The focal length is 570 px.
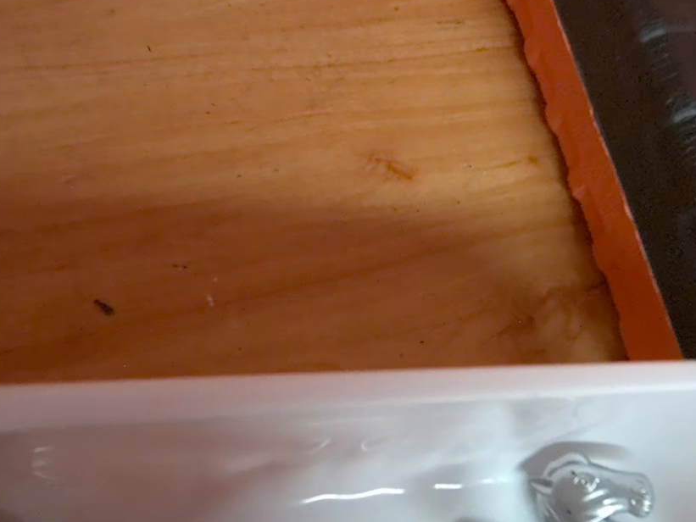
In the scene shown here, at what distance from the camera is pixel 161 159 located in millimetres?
168

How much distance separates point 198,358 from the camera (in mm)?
149

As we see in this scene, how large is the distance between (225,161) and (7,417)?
0.349 ft

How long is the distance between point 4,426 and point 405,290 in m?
0.11

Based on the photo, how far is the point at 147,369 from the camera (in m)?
0.14

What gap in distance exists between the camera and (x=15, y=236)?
150 millimetres

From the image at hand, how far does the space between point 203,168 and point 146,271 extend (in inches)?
1.32

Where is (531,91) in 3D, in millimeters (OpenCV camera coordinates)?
(72, -61, 218)

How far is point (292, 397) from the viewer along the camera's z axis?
0.284 feet

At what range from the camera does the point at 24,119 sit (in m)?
0.16

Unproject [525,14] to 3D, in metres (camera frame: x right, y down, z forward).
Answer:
(0.068, -0.087, 0.215)

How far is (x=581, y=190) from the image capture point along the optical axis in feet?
0.63

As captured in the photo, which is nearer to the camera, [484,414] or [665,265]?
[484,414]

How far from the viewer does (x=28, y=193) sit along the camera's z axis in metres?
0.15

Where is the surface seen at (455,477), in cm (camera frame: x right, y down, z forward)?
(3.0, 5.5, 14.9)

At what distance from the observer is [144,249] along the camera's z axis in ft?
0.51

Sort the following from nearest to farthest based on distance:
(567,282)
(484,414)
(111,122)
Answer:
(484,414)
(111,122)
(567,282)

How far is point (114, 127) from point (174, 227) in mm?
32

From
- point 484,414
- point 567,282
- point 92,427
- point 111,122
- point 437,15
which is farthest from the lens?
point 437,15

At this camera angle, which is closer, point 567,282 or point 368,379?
point 368,379

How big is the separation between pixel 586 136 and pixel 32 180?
0.16 metres

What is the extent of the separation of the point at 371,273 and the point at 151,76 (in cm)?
8.4

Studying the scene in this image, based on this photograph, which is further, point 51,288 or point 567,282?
point 567,282
